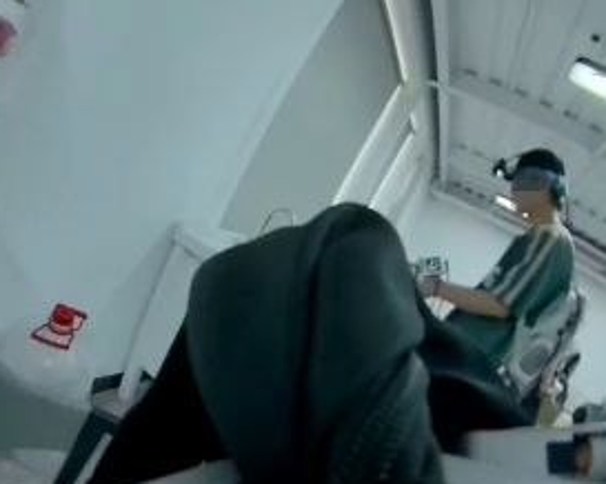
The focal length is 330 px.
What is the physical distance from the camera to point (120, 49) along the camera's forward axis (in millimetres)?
837

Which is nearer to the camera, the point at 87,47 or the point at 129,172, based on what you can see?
the point at 87,47

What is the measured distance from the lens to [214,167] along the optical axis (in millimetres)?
1459

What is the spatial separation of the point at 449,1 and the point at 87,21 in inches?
116.54

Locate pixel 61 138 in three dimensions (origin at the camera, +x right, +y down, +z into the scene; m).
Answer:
(-0.664, -0.296, 0.811)

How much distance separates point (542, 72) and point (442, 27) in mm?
1031

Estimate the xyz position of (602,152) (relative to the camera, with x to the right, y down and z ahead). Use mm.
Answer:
(2931, -971, 2596)

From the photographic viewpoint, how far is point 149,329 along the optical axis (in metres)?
1.335

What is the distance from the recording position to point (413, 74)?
3.211 metres

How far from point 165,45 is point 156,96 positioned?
16.6cm

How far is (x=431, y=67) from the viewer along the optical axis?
3.360 metres

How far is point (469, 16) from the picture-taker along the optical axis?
2517 mm

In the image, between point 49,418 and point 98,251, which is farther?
point 98,251

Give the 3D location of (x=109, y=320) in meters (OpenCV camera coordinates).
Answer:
(-0.816, 0.317, 1.282)

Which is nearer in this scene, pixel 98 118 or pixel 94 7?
pixel 94 7

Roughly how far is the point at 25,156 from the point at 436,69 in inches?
149.29

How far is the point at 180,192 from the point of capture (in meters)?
1.349

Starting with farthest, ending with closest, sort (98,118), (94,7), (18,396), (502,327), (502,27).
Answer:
(502,27) > (502,327) > (98,118) > (94,7) > (18,396)

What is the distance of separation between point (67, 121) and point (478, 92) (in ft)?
12.219

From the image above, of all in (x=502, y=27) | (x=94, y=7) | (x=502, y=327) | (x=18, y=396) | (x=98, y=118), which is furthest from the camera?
(x=502, y=27)

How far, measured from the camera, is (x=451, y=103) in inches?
156.26

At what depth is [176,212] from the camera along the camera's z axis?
1376 millimetres

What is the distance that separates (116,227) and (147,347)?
0.540 meters
